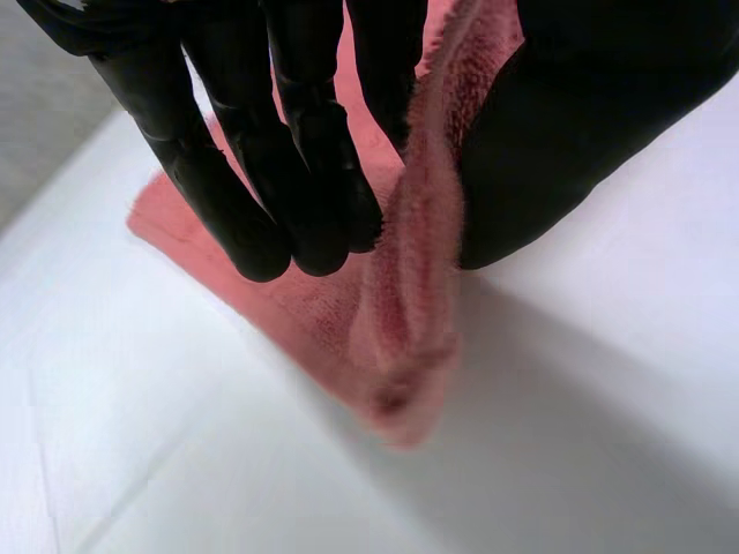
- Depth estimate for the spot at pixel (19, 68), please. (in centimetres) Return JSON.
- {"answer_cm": 51.4}
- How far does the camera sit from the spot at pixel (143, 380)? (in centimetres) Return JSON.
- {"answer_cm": 25.5}
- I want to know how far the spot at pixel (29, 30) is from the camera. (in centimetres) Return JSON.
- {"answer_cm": 50.5}
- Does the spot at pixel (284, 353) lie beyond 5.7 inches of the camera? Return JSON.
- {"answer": true}
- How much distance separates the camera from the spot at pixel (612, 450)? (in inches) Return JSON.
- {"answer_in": 5.1}
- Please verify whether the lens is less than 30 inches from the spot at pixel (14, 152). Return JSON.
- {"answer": true}
